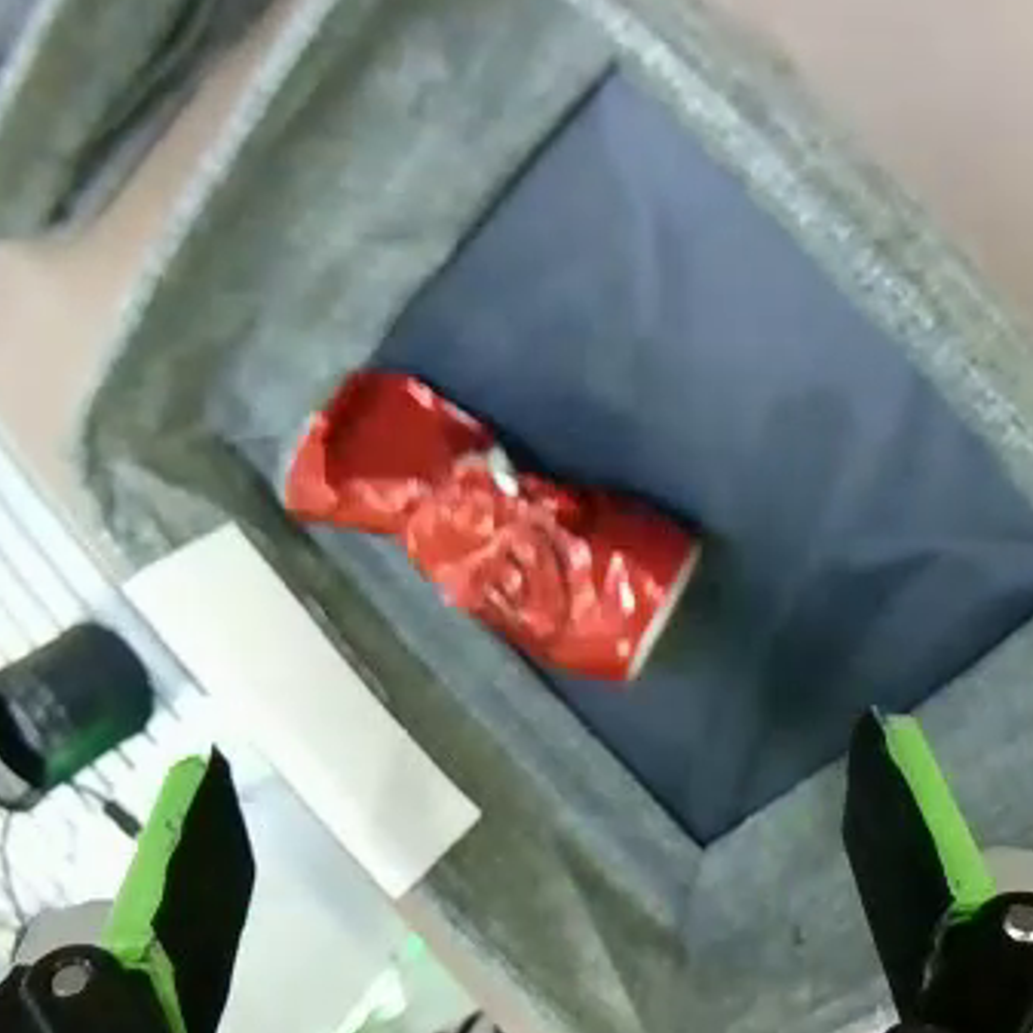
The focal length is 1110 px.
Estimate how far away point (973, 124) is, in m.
0.284
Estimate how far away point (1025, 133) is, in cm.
28.0
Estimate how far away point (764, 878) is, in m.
0.341
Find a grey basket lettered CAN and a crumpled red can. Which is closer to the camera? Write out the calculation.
Grey basket lettered CAN: pixel (902, 274), depth ≈ 20.6 cm
Crumpled red can: pixel (488, 528), depth ≈ 33.1 cm
Comparison: 20.6 < 33.1
Answer: grey basket lettered CAN
